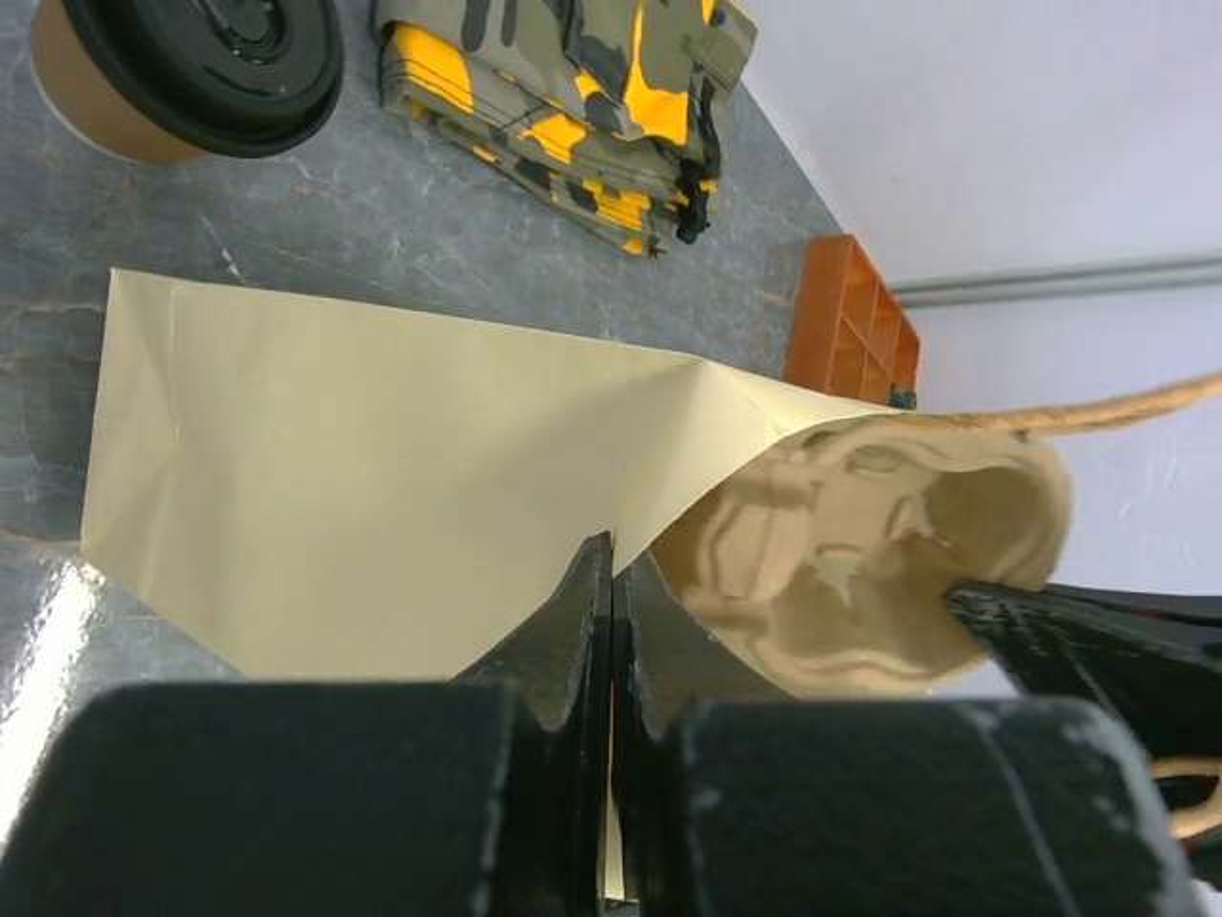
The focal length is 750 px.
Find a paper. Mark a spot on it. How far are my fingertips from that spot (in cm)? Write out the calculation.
Where the fingertips would meet: pixel (613, 554), depth ≈ 14.9 cm
Paper: pixel (340, 488), depth ≈ 19.7 cm
Forward = object depth - fingertip depth = 19.7 - 14.9 = 4.8 cm
Right of the fingertips ≈ -7.2 cm
Down from the fingertips ≈ -1.1 cm
Total distance = sqrt(forward^2 + right^2 + down^2) = sqrt(4.8^2 + (-7.2)^2 + (-1.1)^2) = 8.7 cm
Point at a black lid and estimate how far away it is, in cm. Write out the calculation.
Pixel: (235, 75)
Opposite edges: (109, 79), (340, 79)
Size in pixels = 340 - 109 = 231 px
Physical size ≈ 7.3 cm
Distance from the camera = focal length * physical size / size in pixels = 750 * 7.3 / 231 = 23.7 cm
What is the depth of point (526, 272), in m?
0.483
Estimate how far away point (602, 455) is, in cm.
15.1
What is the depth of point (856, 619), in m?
0.266
